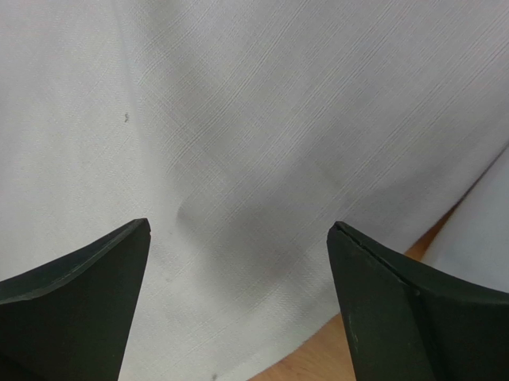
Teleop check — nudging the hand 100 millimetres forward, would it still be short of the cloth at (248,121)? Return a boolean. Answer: false
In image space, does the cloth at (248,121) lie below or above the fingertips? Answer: above
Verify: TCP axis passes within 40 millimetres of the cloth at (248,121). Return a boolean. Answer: true
